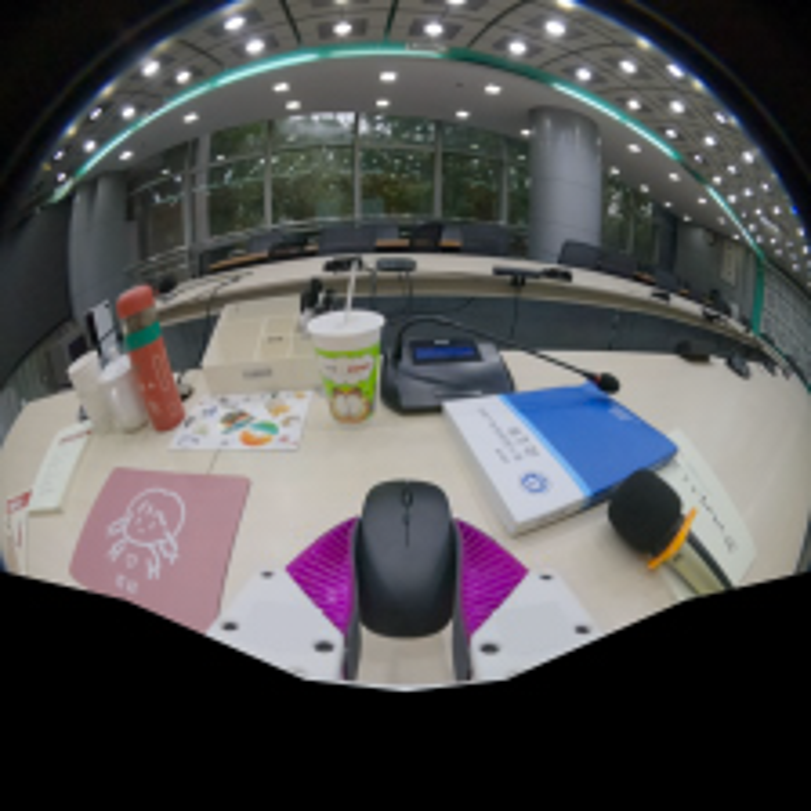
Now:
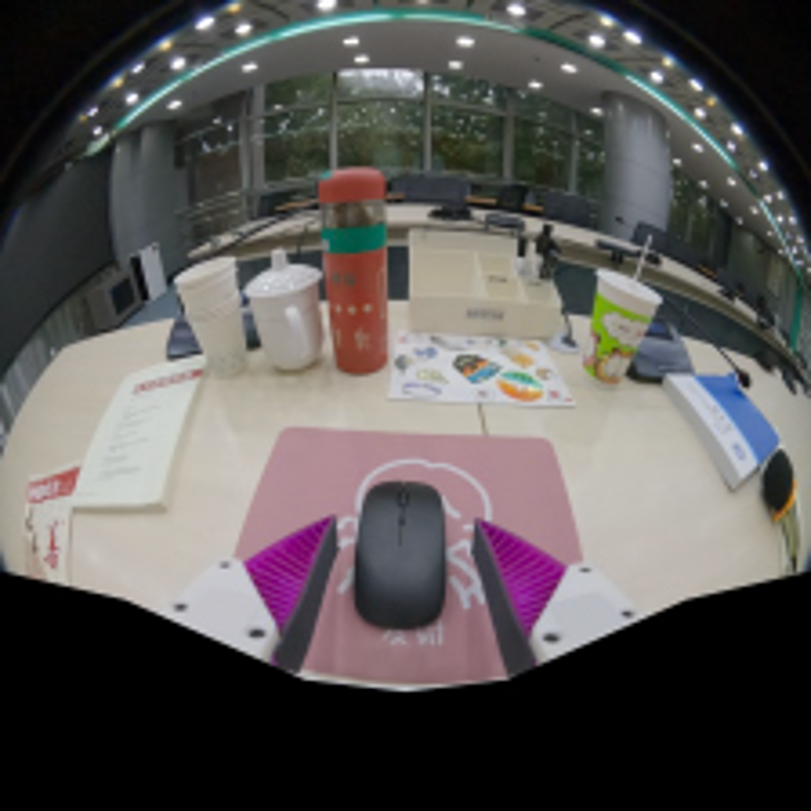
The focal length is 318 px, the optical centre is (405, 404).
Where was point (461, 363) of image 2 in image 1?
[227, 418]
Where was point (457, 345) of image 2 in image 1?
[235, 403]
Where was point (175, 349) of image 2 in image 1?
[83, 412]
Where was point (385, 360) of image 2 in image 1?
[179, 420]
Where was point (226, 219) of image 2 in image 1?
[176, 273]
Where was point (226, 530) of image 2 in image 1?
[81, 522]
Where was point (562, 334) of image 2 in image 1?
hidden
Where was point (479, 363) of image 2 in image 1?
[240, 417]
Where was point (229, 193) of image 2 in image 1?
[179, 247]
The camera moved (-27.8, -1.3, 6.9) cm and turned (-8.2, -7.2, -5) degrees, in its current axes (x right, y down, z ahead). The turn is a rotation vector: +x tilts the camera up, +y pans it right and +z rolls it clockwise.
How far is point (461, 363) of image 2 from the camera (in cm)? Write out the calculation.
Same point in image 1: (227, 418)
Lens distortion: too large to triangulate
Depth by eye ~ 37.9 cm
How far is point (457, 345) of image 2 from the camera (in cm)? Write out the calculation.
Same point in image 1: (235, 403)
Lens distortion: too large to triangulate
Depth by eye ~ 41.2 cm
